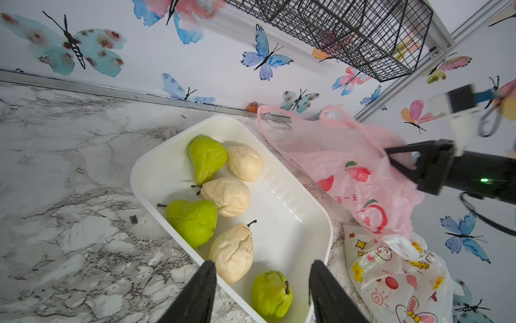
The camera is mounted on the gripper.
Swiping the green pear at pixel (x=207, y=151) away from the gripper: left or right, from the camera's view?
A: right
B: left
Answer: B
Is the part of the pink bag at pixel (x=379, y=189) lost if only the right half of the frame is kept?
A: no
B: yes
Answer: A
